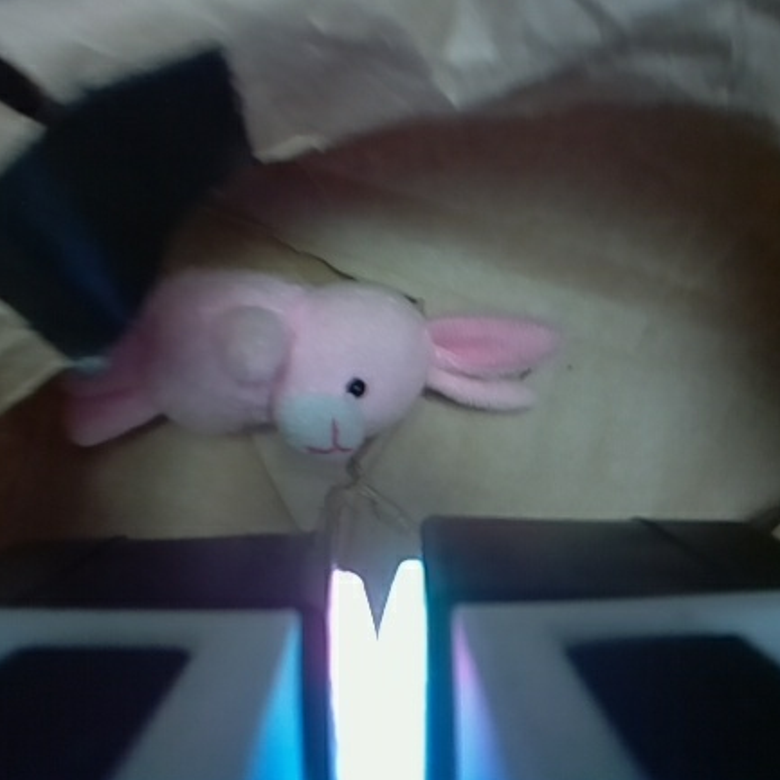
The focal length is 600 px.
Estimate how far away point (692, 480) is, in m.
0.157
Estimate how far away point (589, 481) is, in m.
0.158
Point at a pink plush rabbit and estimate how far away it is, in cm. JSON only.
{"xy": [290, 362], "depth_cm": 11.9}
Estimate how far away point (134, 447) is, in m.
0.157
